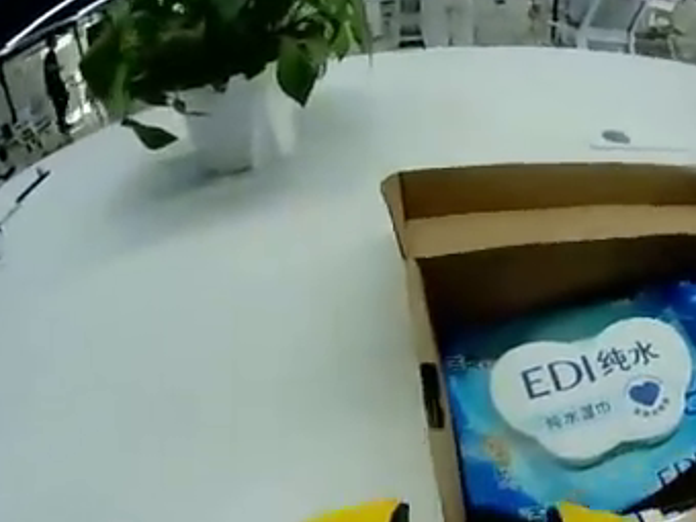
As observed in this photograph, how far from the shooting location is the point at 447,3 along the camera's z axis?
2309mm

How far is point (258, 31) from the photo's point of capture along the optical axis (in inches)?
16.14

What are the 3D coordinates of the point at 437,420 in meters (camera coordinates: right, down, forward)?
(0.031, 0.059, 0.148)

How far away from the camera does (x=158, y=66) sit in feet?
1.28

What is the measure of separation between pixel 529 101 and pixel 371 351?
507mm

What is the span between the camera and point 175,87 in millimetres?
427

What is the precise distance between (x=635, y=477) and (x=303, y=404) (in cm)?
19.2

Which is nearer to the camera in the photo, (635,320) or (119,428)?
(635,320)

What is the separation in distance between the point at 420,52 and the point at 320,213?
26.92 inches

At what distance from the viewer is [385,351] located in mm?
276

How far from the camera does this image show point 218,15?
1.161 ft

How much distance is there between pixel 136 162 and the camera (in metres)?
0.70

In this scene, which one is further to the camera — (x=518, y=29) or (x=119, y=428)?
(x=518, y=29)

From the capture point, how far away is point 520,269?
0.660ft

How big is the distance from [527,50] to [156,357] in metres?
0.98

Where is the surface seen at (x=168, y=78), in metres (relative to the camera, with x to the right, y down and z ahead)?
(-0.205, -0.193, 0.409)

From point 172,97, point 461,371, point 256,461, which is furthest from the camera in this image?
point 172,97
